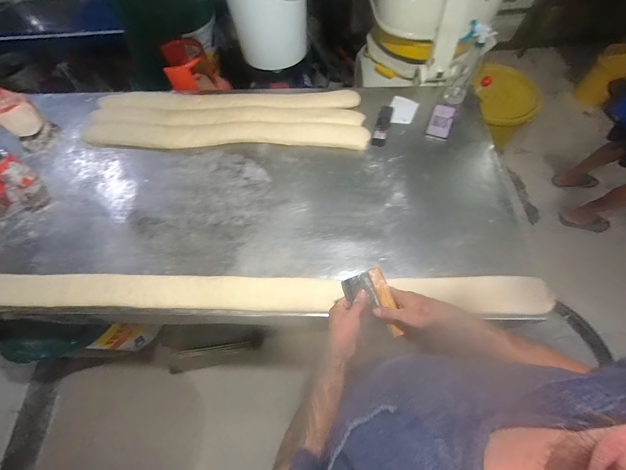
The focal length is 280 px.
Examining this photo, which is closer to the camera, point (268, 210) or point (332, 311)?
point (332, 311)

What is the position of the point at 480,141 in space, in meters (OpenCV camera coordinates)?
(0.550, -0.304, 0.917)

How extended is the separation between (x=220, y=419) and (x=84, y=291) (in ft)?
3.087

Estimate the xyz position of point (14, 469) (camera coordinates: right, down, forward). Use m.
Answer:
(-1.311, 1.030, 1.238)

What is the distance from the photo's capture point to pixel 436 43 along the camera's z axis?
3.356 ft

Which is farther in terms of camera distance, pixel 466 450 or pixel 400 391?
pixel 400 391

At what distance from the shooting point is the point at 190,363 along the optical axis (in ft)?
4.641

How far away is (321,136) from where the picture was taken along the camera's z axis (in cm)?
98.1

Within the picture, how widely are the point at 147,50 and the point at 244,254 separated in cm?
121.9

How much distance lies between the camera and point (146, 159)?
0.997 metres

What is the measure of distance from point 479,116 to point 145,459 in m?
2.028

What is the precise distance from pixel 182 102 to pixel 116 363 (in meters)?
1.277

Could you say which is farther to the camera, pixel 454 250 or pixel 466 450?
pixel 454 250

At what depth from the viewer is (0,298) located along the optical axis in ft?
2.459

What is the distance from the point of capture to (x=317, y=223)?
0.844 metres

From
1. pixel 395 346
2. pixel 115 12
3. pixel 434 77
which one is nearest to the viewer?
pixel 395 346

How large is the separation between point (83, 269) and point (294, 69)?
44.20 inches

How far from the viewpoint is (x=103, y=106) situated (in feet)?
3.369

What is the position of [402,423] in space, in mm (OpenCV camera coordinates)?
(89, 188, 277)

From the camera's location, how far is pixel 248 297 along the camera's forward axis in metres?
0.734

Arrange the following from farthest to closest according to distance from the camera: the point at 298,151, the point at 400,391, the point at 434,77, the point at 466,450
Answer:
the point at 434,77
the point at 298,151
the point at 400,391
the point at 466,450

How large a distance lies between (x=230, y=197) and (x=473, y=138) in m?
0.815

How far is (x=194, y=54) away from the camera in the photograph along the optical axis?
1.232 meters
